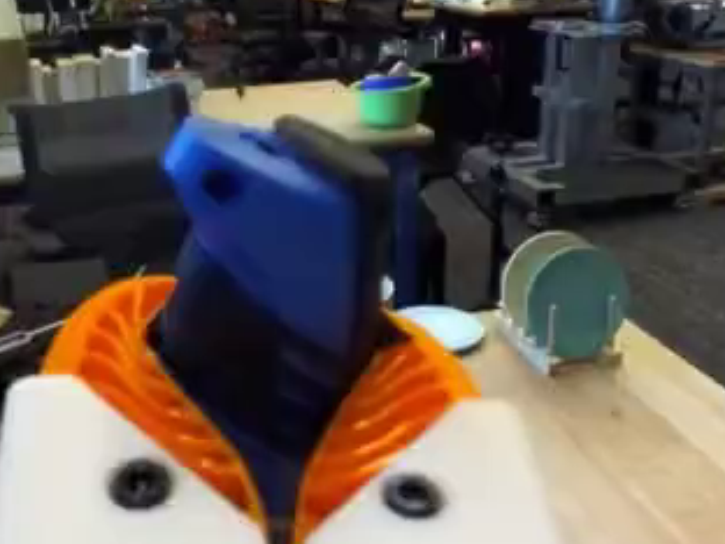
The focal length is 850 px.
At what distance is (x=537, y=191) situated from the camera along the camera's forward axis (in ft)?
13.03

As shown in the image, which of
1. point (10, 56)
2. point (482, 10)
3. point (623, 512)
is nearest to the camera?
point (623, 512)

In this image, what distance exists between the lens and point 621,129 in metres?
4.77

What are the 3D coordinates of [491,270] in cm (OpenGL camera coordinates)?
(45.8, 0.5, -315.0)

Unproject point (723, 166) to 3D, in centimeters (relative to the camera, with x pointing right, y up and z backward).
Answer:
(180.3, 53.6, -450.5)

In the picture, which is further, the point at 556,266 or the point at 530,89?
the point at 530,89

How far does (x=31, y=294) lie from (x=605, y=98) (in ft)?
11.52

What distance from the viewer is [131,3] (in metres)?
4.73

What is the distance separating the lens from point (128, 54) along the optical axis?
93.89 inches

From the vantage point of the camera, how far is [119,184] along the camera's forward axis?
203.1cm

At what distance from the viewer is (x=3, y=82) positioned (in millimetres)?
2334

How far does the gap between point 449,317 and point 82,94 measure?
5.701 ft

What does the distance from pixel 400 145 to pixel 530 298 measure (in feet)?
5.24

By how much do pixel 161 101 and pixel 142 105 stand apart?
0.05 meters

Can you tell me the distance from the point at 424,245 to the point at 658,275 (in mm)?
1279

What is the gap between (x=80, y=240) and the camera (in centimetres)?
196.4

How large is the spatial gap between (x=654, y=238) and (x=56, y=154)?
8.835 ft

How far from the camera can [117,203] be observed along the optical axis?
6.701 ft

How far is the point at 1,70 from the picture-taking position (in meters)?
2.31

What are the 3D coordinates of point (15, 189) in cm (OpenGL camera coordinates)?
(-88.0, 20.9, -206.8)

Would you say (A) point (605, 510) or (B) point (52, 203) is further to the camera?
(B) point (52, 203)

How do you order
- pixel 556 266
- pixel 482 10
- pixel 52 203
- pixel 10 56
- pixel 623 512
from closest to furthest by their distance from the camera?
1. pixel 623 512
2. pixel 556 266
3. pixel 52 203
4. pixel 10 56
5. pixel 482 10

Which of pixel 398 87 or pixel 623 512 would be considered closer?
pixel 623 512
